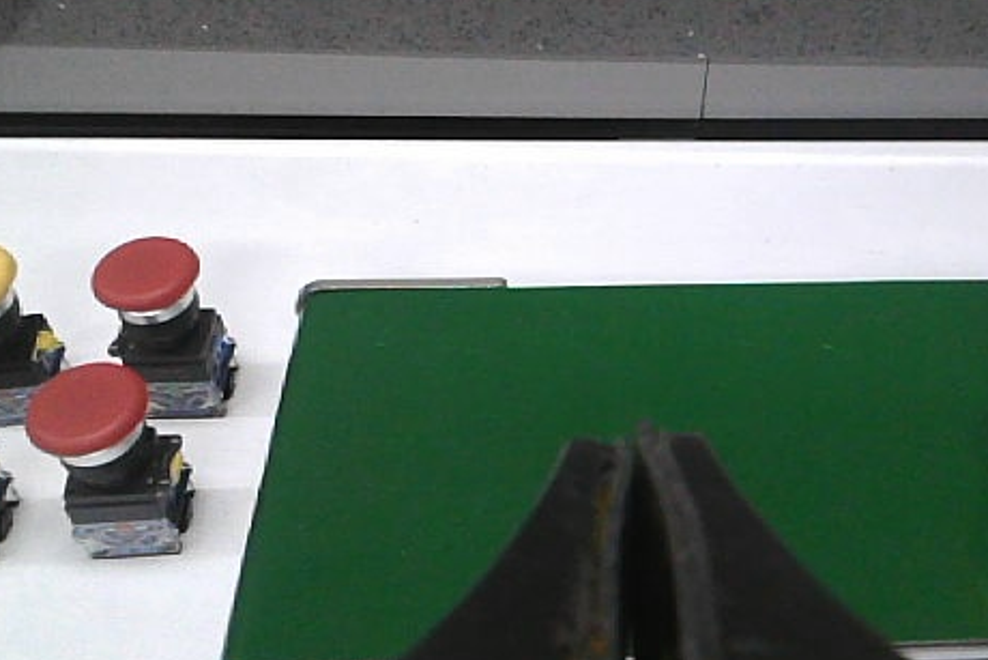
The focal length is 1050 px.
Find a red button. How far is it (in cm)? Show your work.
Location: (144, 274)
Edges: (93, 275), (196, 275)
Span in pixels = 196 - 93 = 103 px
Actual span ~ 3.7 cm
Distance from the camera = focal length * actual span / span in pixels = 1050 * 3.7 / 103 = 37.7 cm
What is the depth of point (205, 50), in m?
0.544
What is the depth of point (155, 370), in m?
0.421
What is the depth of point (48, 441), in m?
0.343
